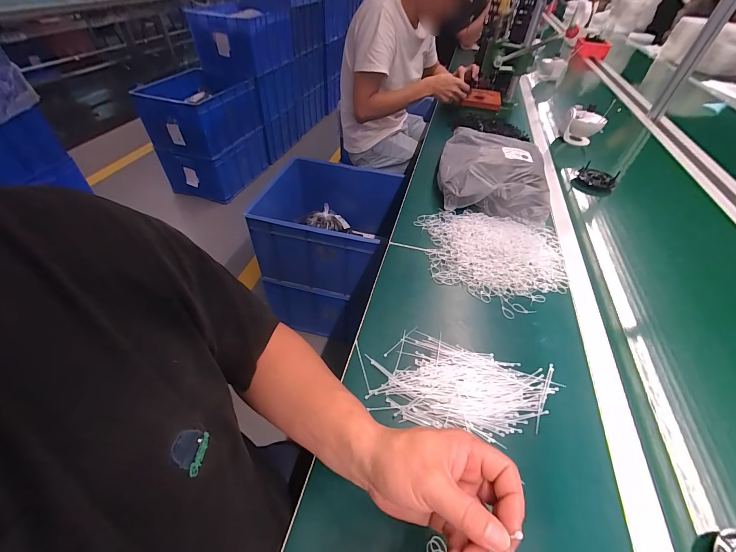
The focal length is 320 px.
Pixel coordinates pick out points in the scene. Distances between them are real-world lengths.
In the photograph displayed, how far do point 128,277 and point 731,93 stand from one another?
2657 mm

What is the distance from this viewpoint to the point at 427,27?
1294mm

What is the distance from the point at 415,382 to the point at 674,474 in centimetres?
32.0

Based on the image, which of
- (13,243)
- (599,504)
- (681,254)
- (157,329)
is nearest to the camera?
(13,243)

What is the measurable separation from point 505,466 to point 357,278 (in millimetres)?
824

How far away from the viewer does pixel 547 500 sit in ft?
1.167

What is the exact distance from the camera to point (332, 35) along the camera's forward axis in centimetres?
220.2

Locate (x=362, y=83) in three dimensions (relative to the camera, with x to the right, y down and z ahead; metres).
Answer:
(-0.020, -0.640, 1.065)

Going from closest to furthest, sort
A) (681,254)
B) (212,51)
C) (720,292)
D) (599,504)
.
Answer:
(599,504) < (720,292) < (681,254) < (212,51)

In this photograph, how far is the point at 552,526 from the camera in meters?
0.339

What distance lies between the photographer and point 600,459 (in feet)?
1.277

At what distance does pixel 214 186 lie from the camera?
1852mm

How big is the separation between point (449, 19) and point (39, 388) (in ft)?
5.413

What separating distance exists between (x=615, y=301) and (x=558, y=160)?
75.9cm

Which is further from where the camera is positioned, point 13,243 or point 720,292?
point 720,292

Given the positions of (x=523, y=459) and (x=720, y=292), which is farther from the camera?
(x=720, y=292)

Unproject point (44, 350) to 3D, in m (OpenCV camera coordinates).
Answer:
(-0.164, 0.038, 0.162)

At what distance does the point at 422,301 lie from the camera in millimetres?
548

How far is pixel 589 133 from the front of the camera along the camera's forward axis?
1030mm

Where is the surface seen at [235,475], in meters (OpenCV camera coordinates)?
(-0.112, 0.169, 0.271)

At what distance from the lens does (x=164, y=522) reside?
203 mm

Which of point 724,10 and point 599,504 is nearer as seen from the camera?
point 599,504

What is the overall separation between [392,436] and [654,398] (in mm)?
417
